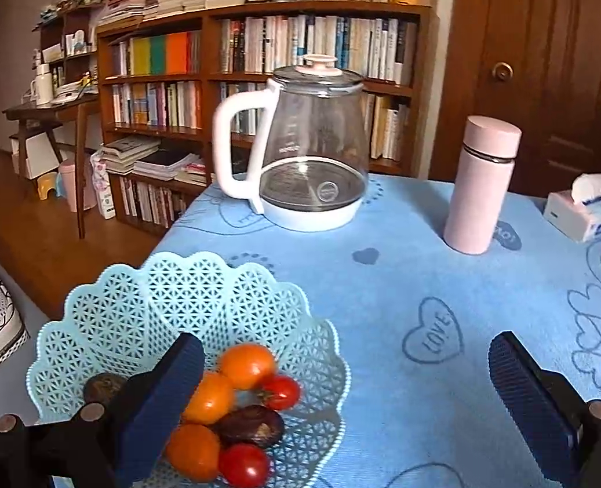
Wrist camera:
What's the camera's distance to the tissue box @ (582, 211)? ~41.0 centimetres.
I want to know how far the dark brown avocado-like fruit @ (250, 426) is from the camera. ~19.5 centimetres.
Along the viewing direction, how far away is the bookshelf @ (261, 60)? ~119.1 centimetres.
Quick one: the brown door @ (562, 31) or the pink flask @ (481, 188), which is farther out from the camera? The brown door.
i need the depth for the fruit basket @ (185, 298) ~28.8 centimetres.
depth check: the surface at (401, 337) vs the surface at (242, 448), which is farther The surface at (401, 337).
